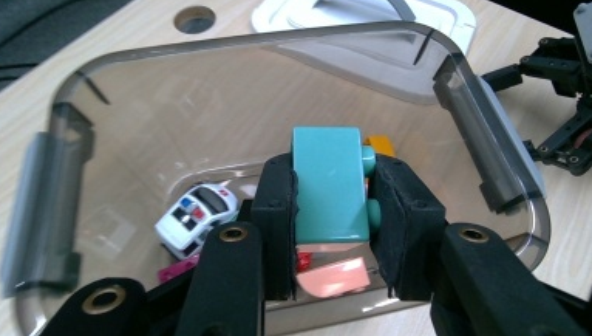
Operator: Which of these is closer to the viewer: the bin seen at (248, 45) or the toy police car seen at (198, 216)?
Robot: bin
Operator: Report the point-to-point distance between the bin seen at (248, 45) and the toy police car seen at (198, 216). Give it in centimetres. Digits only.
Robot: 12.3
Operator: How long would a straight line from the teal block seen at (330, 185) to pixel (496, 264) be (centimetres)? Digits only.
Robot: 4.6
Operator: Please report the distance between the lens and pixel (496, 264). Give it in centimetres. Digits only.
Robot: 6.1
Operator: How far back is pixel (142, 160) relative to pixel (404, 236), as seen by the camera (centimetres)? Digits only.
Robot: 18.5
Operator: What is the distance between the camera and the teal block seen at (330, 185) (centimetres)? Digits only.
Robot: 9.6
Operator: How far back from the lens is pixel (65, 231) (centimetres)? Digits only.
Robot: 16.3
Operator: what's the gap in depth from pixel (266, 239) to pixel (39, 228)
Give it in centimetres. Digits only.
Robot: 7.8
